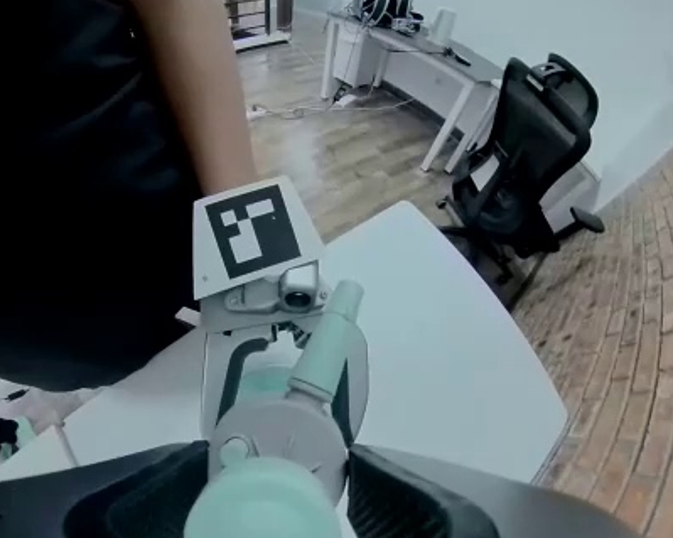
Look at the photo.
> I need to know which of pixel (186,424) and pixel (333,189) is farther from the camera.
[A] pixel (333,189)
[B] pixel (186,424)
[A] pixel (333,189)
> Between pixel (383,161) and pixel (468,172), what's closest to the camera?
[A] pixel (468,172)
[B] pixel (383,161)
[A] pixel (468,172)
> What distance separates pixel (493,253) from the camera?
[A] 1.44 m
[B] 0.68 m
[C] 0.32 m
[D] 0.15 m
[A] 1.44 m
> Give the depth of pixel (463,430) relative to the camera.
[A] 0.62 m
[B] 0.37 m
[B] 0.37 m
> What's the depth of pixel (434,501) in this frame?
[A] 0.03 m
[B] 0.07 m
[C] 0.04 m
[C] 0.04 m
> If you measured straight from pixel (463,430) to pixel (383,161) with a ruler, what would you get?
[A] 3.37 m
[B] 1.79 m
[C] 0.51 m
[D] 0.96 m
[B] 1.79 m
